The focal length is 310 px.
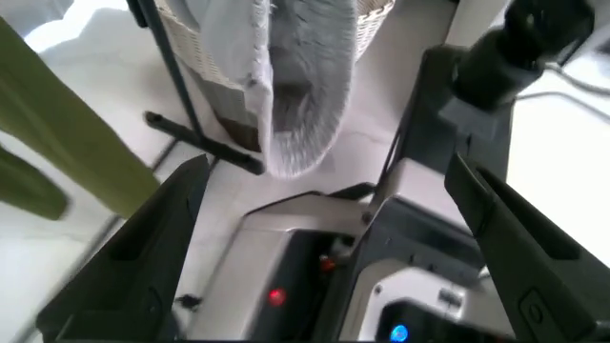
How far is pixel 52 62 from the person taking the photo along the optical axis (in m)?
1.054

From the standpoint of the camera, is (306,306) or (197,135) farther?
(197,135)

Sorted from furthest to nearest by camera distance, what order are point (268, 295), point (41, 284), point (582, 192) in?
point (582, 192)
point (41, 284)
point (268, 295)

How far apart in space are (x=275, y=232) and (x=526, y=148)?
0.909 m

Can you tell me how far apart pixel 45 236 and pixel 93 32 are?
29.64 inches

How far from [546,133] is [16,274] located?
159.7cm

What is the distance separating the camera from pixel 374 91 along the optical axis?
1.104 m

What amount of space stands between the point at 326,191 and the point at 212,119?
41.9 cm

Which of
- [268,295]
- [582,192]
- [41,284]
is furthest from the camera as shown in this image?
[582,192]

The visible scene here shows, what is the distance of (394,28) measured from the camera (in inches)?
48.94

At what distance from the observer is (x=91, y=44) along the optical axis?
1104 mm

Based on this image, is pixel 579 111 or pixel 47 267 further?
pixel 579 111

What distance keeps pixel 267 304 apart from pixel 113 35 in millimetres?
1127

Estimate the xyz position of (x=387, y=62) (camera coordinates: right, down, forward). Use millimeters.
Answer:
(327, -425, 1167)

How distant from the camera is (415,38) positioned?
4.050 feet

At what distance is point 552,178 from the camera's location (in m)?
0.965

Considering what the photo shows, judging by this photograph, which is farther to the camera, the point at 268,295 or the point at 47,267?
the point at 47,267

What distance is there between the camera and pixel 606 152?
39.85 inches

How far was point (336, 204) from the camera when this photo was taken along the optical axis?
0.660 metres

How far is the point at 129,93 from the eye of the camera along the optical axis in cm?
103.1

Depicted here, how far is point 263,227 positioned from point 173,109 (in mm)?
614

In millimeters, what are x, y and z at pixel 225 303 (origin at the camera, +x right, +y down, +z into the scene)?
(-130, 223, 541)

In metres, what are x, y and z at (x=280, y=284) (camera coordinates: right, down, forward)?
(-0.036, 0.200, 0.570)
